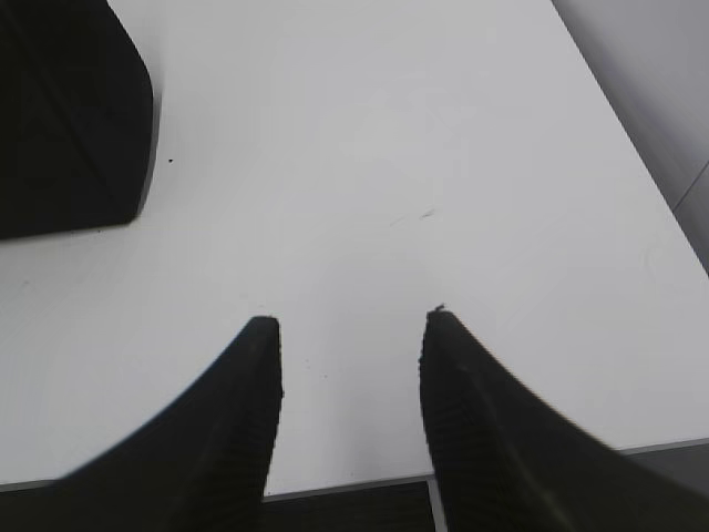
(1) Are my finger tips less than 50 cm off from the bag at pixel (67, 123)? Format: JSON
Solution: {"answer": true}
